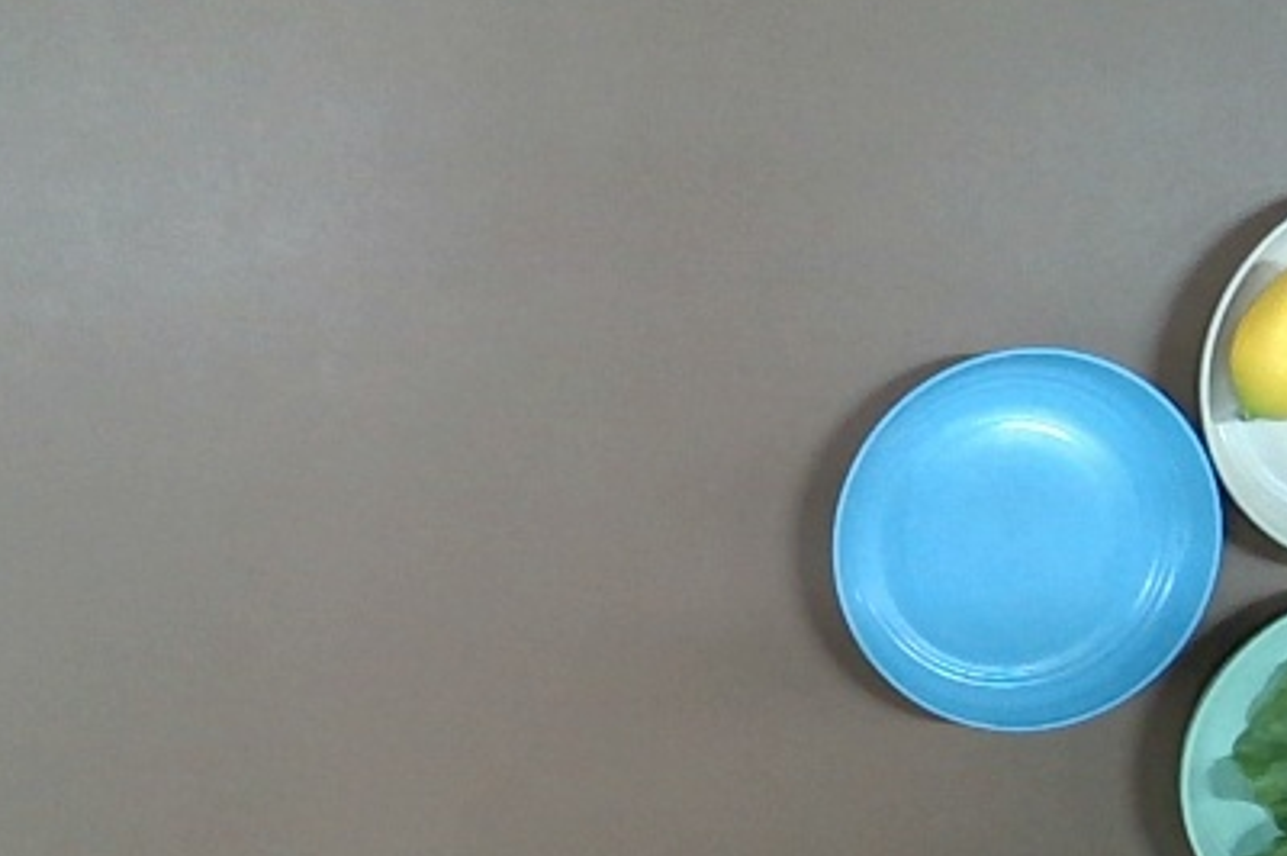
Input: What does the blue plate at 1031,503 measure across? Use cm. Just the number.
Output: 19.4
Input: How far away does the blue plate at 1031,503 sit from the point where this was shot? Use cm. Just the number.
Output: 64.7
